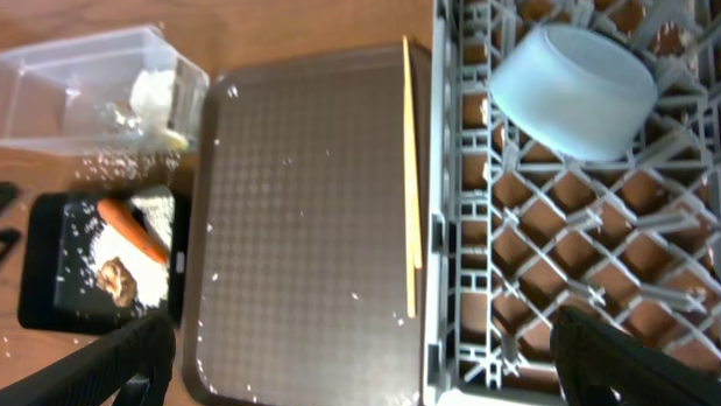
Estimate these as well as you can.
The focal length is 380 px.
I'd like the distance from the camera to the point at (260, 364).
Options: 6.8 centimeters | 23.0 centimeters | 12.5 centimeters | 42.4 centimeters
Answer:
42.4 centimeters
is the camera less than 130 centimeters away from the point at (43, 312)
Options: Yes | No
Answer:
Yes
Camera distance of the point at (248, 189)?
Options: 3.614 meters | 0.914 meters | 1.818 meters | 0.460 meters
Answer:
0.460 meters
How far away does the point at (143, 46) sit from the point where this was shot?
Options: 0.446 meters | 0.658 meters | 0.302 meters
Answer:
0.446 meters
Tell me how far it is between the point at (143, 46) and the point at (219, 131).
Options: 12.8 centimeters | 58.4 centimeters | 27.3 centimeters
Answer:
12.8 centimeters
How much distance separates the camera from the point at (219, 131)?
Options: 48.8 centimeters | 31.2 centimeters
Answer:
48.8 centimeters
